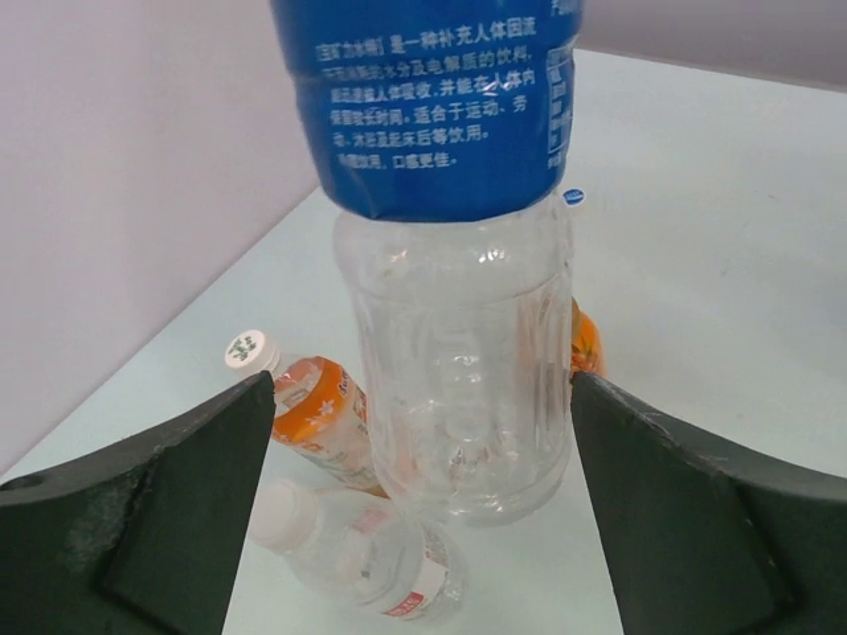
Is the small orange bottle seen at <586, 347> beyond where the jaws end up after a 33 cm advance along their pointing direction? True or false? false
I need to know whether the white cap seen at <283, 519> is less than 8 cm from the hand's fingertips. True or false? false
How far apart sideways are the gripper tips and the small orange bottle seen at <586, 347>, and in what direction? (in centimetres) No need to be exact. Approximately 12 cm right.
